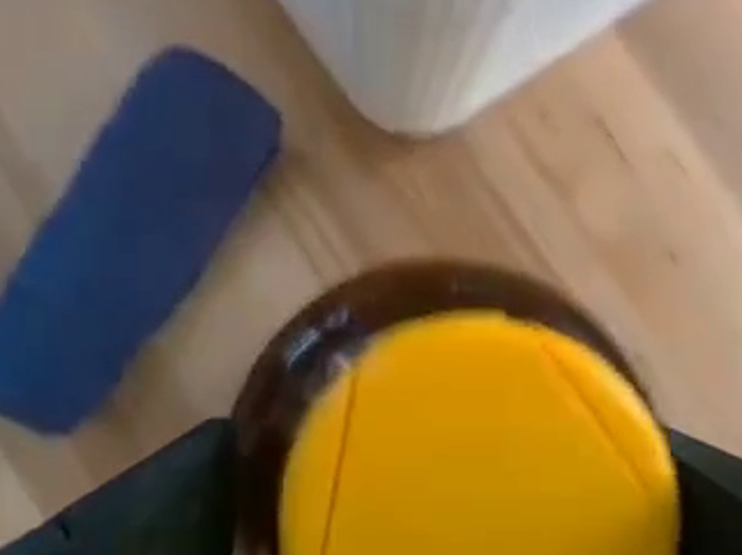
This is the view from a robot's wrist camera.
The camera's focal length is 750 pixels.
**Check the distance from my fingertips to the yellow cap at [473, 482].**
2.0 cm away.

